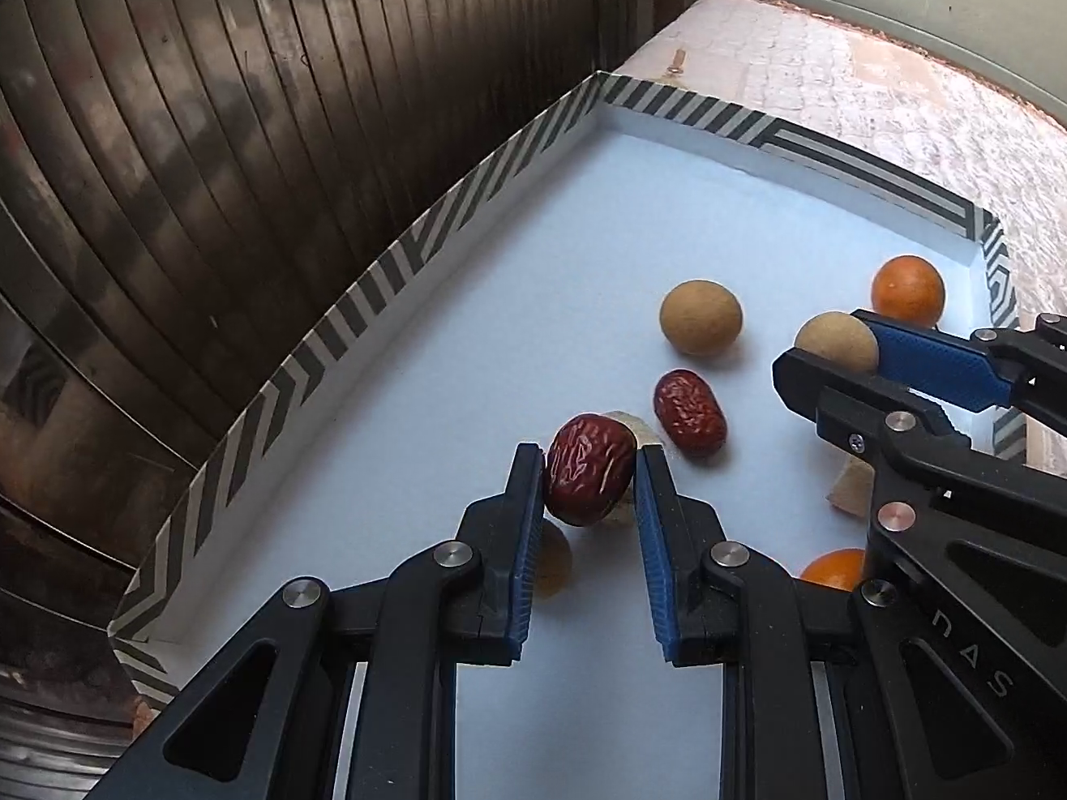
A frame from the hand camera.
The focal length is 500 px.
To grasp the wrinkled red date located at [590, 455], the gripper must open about 0.021 m.
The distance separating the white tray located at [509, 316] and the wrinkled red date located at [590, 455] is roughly 0.087 m.
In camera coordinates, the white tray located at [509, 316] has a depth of 0.187 m.
